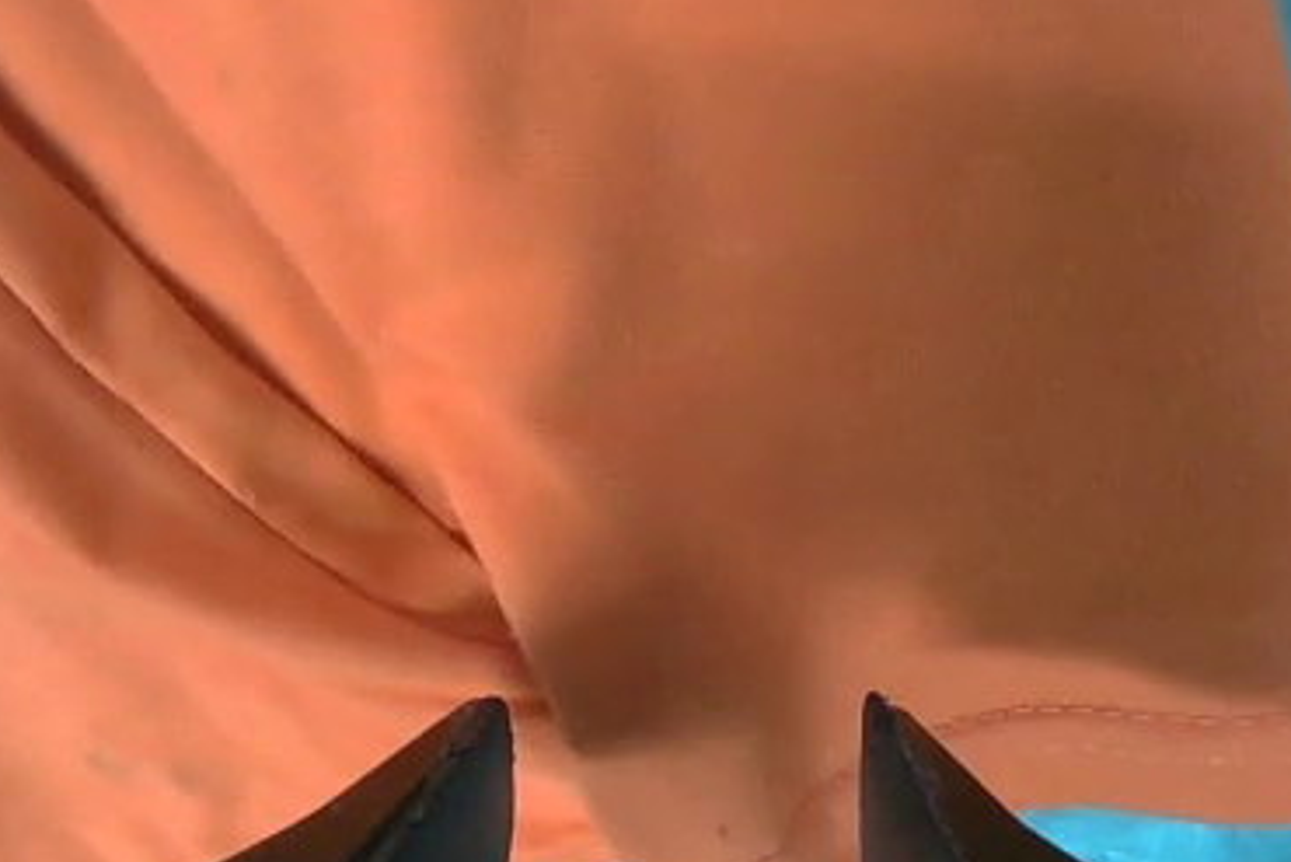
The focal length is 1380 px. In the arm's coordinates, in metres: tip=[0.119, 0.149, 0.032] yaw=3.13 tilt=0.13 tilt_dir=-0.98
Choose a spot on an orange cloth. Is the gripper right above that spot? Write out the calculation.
Orange cloth: pixel (270, 249)
Going straight down, the gripper lands at: (695, 626)
Offset right in the image: about -0.043 m
Offset up in the image: about 0.045 m
Image right, in the arm's axes = (cos(yaw), sin(yaw)) = (cos(3.13), sin(3.13)) = (-1.000, 0.012)
Image up, in the arm's axes = (-sin(yaw), cos(yaw)) = (-0.012, -1.000)
Move = offset right * image right + offset up * image up = -0.043 * (-1.000, 0.012) + 0.045 * (-0.012, -1.000) = (0.042, -0.046) m
New position = tip + move = (0.119, 0.149) + (0.042, -0.046) = (0.161, 0.103) m
Length of the move = sqrt(0.042^2 + (-0.046)^2) = 0.062 m
Lined up (within 0.02 m)? 0.062 >= 0.02, so no
